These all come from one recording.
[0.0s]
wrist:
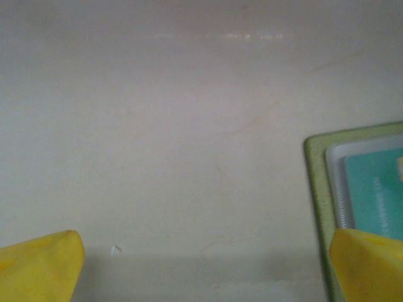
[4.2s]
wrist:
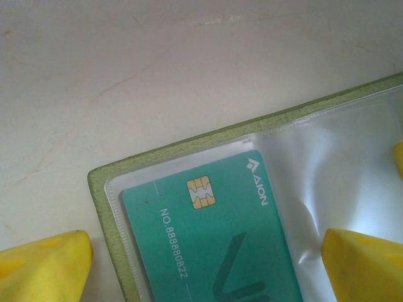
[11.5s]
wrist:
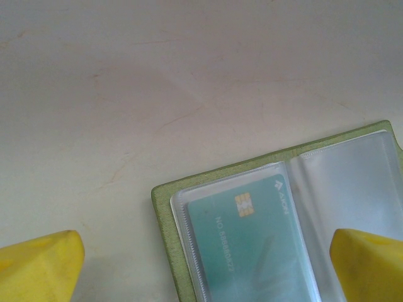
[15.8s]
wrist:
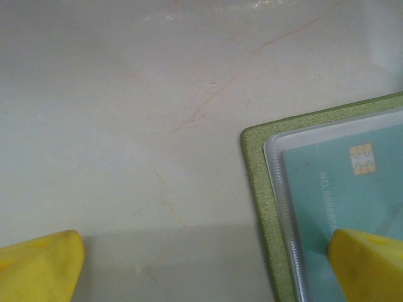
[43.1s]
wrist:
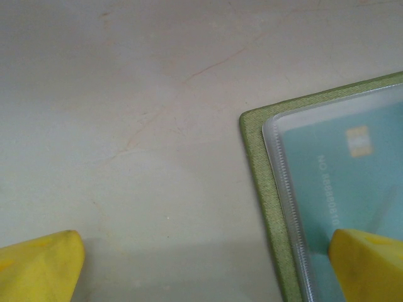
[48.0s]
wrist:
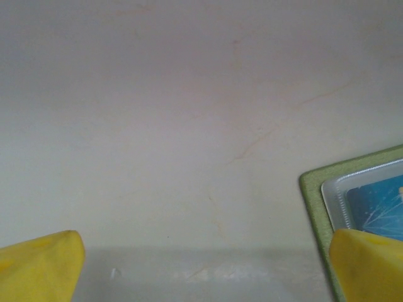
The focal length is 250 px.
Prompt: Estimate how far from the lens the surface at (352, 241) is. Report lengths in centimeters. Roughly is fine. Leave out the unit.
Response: 8

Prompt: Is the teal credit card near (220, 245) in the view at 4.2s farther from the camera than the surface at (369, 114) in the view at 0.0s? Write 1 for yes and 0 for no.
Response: 0

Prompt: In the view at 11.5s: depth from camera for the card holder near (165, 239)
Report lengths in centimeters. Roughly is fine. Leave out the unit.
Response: 12

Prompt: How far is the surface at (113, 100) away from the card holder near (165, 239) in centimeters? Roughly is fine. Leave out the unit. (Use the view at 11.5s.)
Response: 8

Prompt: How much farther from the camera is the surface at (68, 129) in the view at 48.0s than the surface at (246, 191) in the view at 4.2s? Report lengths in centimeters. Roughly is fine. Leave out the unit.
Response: 3

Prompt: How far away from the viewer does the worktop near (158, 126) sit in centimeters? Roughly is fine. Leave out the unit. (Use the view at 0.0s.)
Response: 12

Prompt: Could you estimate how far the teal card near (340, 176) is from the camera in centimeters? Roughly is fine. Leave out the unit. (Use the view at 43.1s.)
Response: 10

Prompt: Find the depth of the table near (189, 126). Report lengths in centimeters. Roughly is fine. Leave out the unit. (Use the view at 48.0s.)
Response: 12

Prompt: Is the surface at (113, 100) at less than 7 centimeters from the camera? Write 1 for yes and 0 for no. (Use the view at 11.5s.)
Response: 0

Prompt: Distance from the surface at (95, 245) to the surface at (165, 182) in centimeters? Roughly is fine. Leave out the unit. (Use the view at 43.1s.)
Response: 4

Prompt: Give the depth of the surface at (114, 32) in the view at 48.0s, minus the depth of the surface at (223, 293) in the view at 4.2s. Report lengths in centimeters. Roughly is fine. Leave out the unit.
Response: 3

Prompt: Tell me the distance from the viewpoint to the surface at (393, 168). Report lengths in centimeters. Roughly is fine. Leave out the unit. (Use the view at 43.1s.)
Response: 10

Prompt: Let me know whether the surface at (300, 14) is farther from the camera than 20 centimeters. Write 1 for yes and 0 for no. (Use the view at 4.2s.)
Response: 0

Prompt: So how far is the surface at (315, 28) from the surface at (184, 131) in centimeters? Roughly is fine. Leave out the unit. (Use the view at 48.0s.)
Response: 8

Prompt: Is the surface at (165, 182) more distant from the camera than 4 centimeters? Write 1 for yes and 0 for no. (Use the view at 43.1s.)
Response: 1

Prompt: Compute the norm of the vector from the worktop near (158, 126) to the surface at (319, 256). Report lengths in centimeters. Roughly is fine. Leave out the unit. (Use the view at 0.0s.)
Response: 10

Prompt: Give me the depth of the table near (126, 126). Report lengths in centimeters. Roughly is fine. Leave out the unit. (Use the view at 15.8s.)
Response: 10

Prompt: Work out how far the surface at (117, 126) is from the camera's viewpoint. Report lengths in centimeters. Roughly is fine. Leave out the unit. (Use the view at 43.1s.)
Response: 10

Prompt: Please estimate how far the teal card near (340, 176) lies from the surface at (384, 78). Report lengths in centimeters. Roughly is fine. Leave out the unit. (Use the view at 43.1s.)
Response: 5

